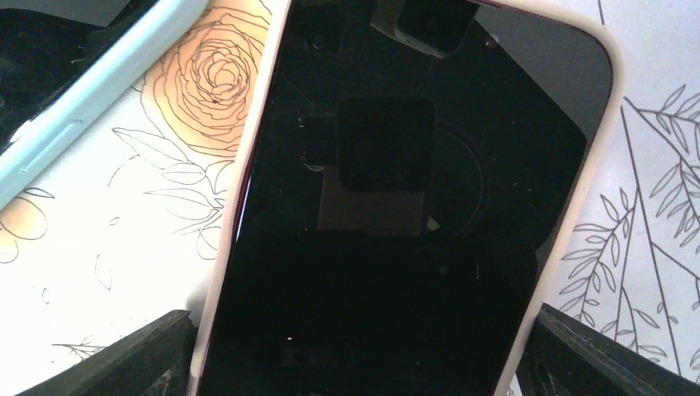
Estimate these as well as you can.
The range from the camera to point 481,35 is 8 centimeters.
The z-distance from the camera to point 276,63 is 8 centimeters.
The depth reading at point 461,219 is 8 centimeters.
